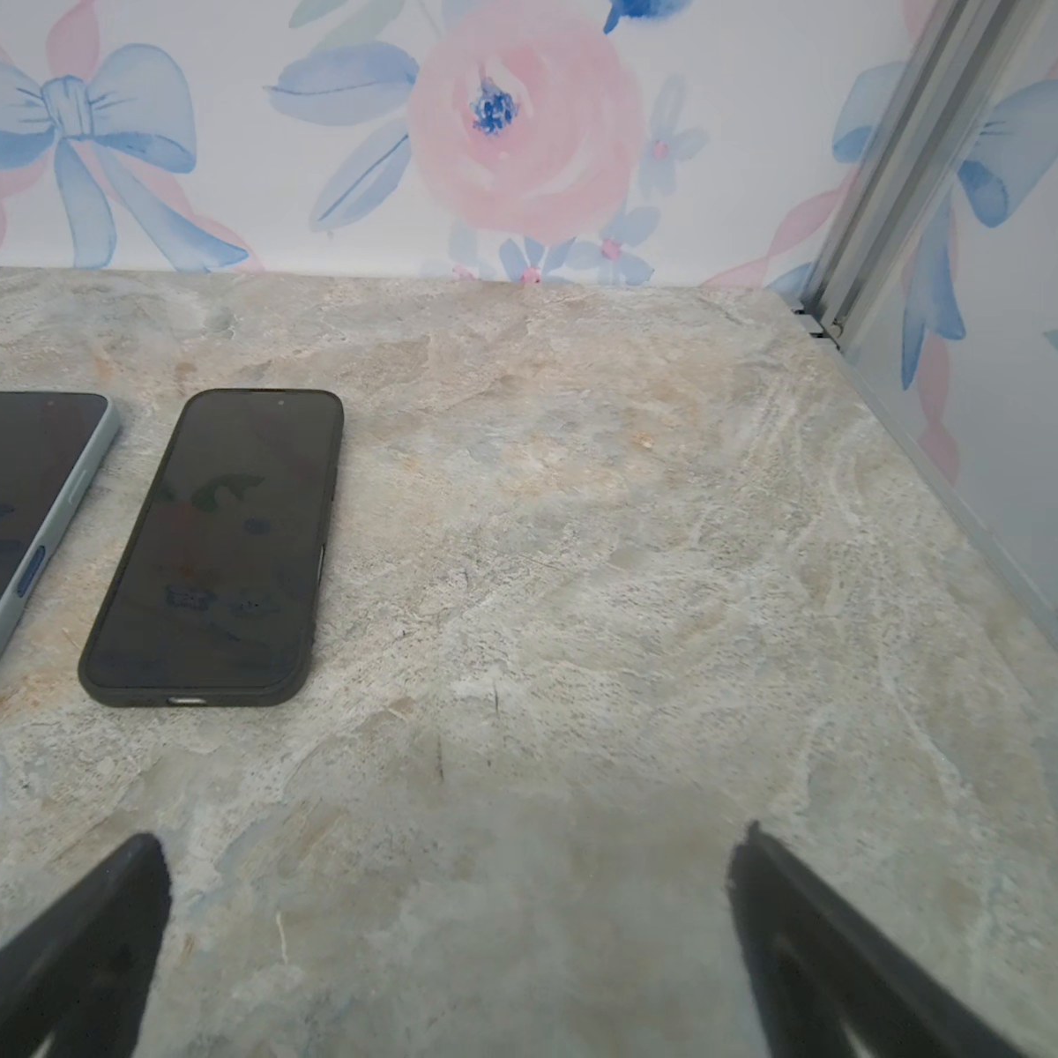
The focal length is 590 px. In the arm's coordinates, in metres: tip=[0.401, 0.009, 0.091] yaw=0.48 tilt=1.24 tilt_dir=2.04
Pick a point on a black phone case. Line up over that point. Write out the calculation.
Black phone case: at (116, 696)
Going straight down, the gripper lands at: (431, 976)
Offset right in the picture: about -0.103 m
Offset up in the picture: about 0.069 m
Picture right, in the arm's axes = (cos(yaw), sin(yaw)) = (cos(0.48), sin(0.48)) = (0.887, 0.462)
Picture up, in the arm's axes = (-sin(yaw), cos(yaw)) = (-0.462, 0.887)
Move = offset right * picture right + offset up * picture up = -0.103 * (0.887, 0.462) + 0.069 * (-0.462, 0.887) = (-0.123, 0.014) m
New position = tip + move = (0.401, 0.009) + (-0.123, 0.014) = (0.278, 0.023) m
Length of the move = sqrt((-0.123)^2 + 0.014^2) = 0.124 m
Lined up before the move (within 0.02 m)? 0.124 >= 0.02, so no
